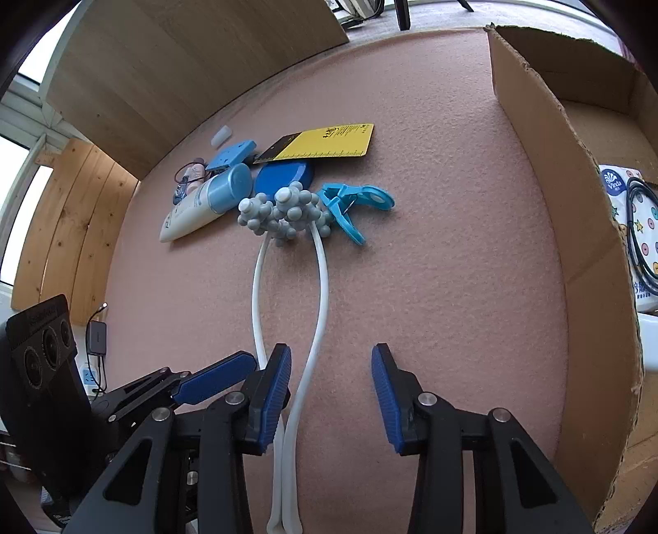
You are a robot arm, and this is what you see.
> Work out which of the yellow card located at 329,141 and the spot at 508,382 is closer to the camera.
The spot at 508,382 sits closer.
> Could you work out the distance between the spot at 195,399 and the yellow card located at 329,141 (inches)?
About 7.7 in.
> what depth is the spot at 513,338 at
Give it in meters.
Depth: 0.096 m.
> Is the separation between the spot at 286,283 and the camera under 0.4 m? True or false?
True.
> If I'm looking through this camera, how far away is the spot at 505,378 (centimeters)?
Its depth is about 9.3 cm.
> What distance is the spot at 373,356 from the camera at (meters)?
About 0.117 m from the camera.
